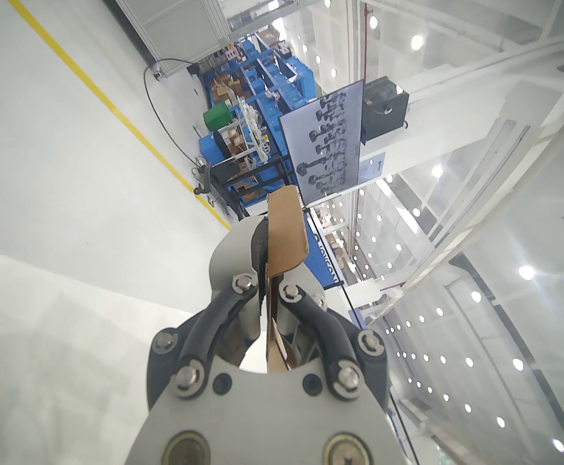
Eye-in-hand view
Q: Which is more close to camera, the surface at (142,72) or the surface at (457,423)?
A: the surface at (142,72)
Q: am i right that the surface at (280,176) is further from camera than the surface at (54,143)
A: yes
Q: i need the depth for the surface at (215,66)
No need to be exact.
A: about 4.7 metres
